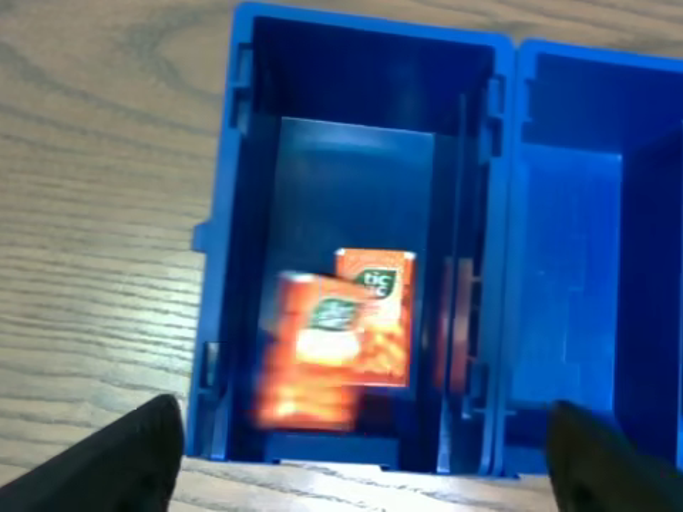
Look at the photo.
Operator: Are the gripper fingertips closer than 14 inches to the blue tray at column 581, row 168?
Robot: yes
